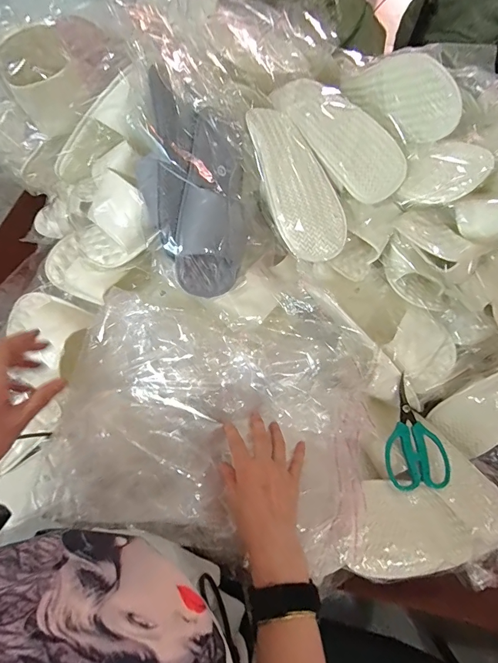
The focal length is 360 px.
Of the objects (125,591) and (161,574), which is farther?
(161,574)

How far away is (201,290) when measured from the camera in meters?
0.45

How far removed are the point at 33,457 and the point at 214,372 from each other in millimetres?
303

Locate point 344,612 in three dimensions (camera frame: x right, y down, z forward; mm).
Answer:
(280, 825, 1056)

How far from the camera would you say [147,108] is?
0.42m

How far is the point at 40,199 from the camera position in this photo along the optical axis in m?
0.73

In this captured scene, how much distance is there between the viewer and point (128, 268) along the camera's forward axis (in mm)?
494

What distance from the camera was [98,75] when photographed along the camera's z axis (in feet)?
1.58

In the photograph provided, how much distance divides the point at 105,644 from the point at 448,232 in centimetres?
54.5

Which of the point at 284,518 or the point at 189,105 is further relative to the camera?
the point at 189,105

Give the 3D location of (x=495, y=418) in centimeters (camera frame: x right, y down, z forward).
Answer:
(36.3, 12.9, 53.0)

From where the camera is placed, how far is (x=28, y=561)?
0.25 meters

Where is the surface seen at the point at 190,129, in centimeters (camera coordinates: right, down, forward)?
(-7.0, -24.2, 43.0)

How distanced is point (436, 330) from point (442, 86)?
31.2cm

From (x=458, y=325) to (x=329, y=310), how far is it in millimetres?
249

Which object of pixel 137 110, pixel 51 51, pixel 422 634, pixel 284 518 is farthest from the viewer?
pixel 422 634

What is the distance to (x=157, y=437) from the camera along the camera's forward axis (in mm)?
464

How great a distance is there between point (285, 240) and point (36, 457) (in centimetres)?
47.1

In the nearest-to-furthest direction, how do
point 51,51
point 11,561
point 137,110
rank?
point 11,561 < point 137,110 < point 51,51

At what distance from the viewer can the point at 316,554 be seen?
0.43 m

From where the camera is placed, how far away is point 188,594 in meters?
0.29

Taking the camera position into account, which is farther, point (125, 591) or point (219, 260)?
point (219, 260)

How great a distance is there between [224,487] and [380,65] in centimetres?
61.3
